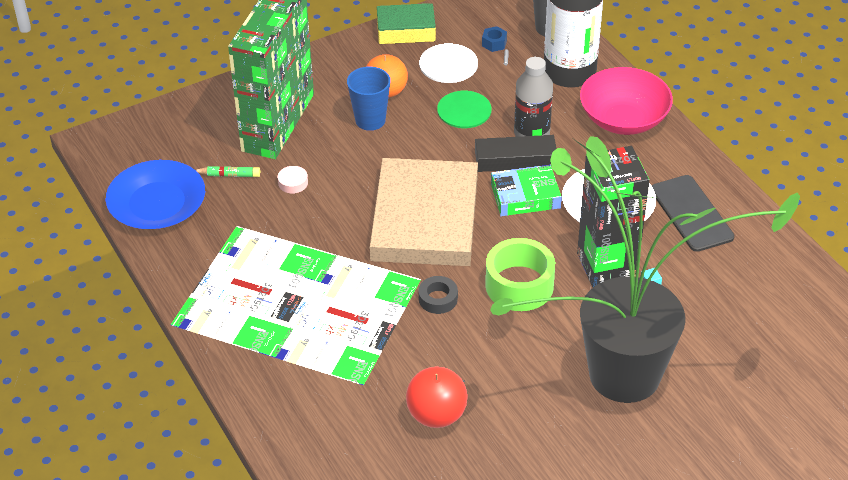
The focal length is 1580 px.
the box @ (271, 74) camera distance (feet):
7.8
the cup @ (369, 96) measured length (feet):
0.3
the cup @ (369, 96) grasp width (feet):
0.2
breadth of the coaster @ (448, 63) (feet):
0.3
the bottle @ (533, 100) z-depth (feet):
8.0
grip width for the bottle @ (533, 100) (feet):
0.2
